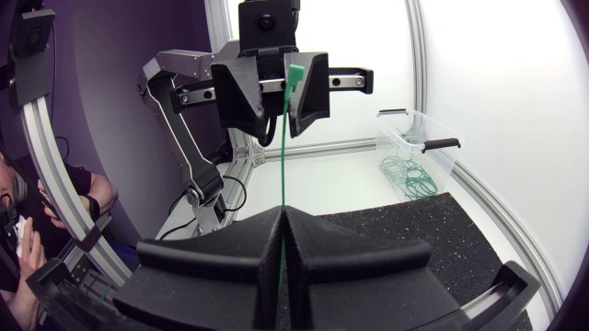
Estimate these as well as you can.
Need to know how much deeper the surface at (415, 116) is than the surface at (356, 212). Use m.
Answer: 0.138 meters.
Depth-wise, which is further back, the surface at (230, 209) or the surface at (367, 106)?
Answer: The surface at (367, 106).
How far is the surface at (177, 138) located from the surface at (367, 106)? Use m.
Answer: 0.666 meters.
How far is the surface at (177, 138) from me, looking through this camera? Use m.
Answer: 0.391 meters.
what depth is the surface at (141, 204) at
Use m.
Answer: 1.310 meters.
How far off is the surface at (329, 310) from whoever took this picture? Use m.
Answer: 0.033 meters.
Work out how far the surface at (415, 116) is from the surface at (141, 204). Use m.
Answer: 1.789 meters.
